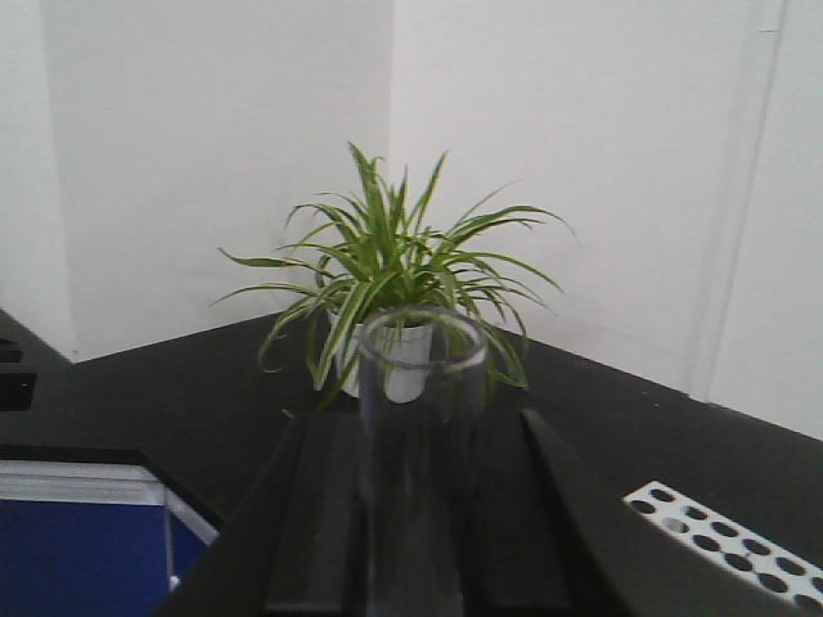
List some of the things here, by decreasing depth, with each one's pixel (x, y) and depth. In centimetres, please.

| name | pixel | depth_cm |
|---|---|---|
| green spider plant | [369, 252] | 94.4 |
| blue drawer cabinet | [76, 540] | 87.5 |
| white perforated tray | [743, 553] | 55.0 |
| white plant pot | [401, 384] | 9.7 |

